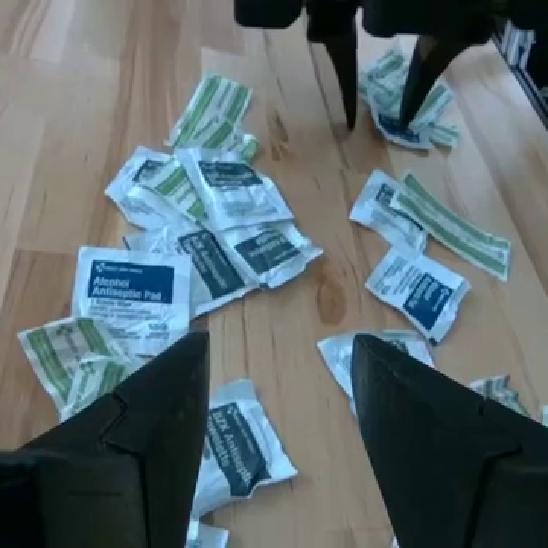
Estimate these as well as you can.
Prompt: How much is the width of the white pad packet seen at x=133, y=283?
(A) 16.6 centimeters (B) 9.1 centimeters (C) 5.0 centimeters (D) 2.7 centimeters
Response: C

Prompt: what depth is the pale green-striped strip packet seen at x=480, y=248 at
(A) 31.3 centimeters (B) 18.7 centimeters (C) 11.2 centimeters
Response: A

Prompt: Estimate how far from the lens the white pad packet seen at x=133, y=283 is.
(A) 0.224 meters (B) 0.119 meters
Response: A

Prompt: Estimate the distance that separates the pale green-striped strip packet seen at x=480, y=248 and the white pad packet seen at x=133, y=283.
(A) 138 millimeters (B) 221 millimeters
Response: B

